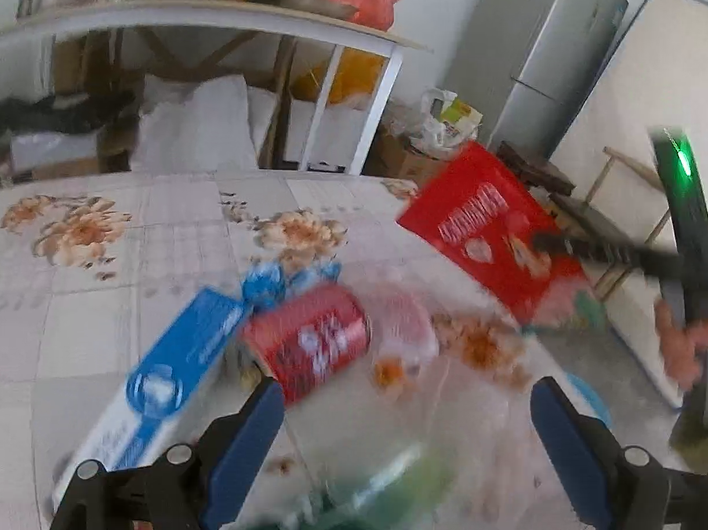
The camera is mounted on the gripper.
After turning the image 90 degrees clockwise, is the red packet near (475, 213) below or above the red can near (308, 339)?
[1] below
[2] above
1
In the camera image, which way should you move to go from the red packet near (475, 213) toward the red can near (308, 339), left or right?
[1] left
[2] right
1
